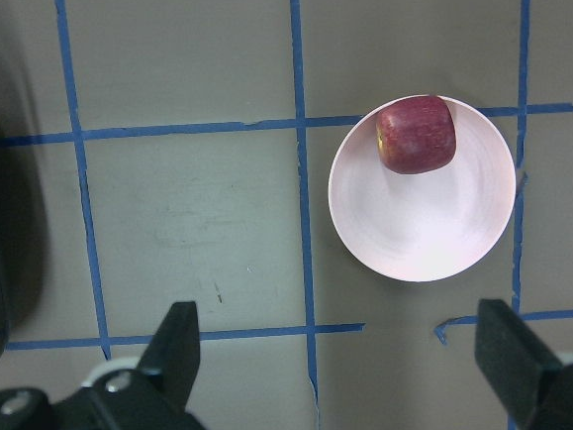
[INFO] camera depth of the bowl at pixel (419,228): 51.6 cm
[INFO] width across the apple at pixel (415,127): 7.0 cm
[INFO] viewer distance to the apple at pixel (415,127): 42.5 cm
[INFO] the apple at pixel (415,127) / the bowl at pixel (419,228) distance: 13.6 cm
